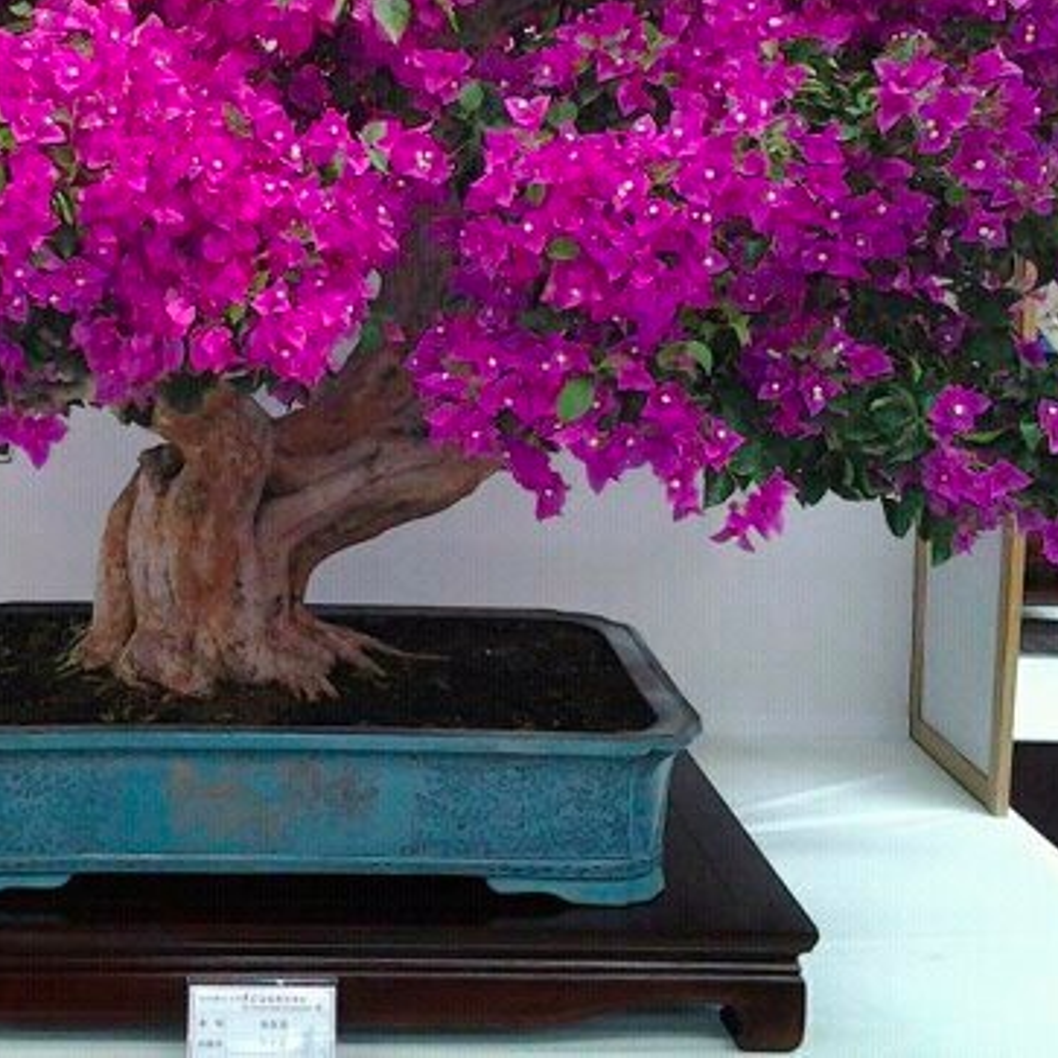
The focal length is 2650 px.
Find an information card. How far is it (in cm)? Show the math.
Pixel: (263, 1021)
Opposite edges: (187, 1021), (336, 1018)
Span in the image = √((336 - 187)² + (1021 - 1018)²) = 149 px
True span ≈ 11.4 cm
Depth = focal length × true span / span in the image = 2650 × 11.4 / 149 = 202.8 cm
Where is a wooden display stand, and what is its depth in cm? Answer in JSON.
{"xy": [255, 928], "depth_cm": 207.2}
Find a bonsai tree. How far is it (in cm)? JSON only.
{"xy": [392, 118], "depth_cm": 192.0}
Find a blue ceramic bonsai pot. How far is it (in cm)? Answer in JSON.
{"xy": [281, 791], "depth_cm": 210.6}
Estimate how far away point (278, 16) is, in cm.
189.0
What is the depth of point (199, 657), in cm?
223.9
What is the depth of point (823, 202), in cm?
184.3
